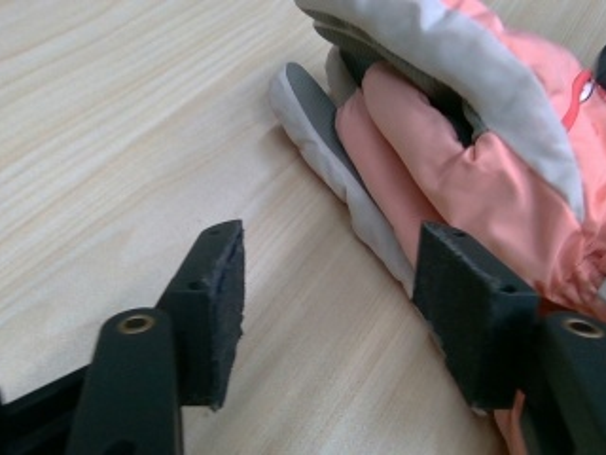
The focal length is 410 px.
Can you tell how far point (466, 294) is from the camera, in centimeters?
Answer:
The camera is 8.2 cm from point (466, 294).
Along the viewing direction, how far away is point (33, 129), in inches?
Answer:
Around 7.1 in.
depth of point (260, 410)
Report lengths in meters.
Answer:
The camera is 0.146 m from point (260, 410).
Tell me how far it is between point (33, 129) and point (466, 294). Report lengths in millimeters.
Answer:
Around 191 mm, point to point.
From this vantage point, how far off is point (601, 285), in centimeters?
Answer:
Close to 13.1 cm.
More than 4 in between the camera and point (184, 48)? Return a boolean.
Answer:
true
